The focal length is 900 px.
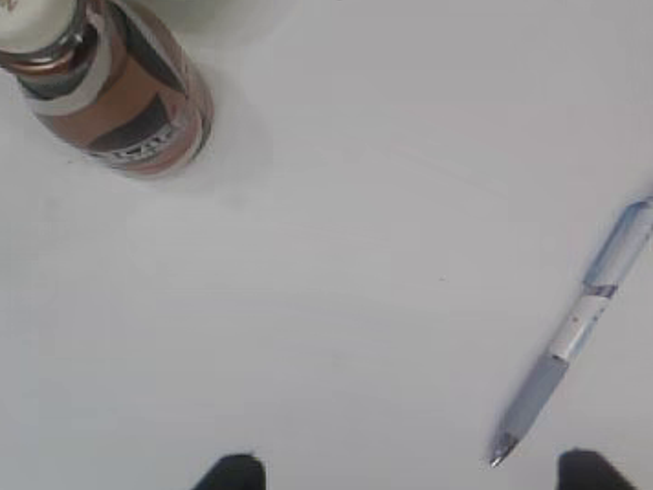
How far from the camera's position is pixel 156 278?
1.347ft

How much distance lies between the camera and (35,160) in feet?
1.372

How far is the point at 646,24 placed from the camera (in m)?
0.406

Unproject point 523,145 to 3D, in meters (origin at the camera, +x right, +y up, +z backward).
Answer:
(0.089, 0.045, -0.405)

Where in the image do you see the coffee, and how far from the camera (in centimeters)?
(112, 76), 30.3 centimeters

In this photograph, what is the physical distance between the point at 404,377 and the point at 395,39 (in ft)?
0.502

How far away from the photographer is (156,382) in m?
0.407

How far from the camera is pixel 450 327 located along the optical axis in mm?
400

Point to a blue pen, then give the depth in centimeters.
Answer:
(584,323), 38.7 centimeters

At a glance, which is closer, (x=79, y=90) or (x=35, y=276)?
(x=79, y=90)

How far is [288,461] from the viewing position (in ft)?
1.312

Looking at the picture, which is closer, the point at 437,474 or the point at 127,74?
the point at 127,74

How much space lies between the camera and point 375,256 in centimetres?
40.5

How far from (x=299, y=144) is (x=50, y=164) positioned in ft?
0.366

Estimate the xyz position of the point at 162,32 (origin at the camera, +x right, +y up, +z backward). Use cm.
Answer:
(-6.0, 7.8, -34.2)

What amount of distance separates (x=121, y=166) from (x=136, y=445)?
0.408 ft

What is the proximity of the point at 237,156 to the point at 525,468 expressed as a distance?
19.0 cm

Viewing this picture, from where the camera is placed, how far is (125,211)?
0.414 metres
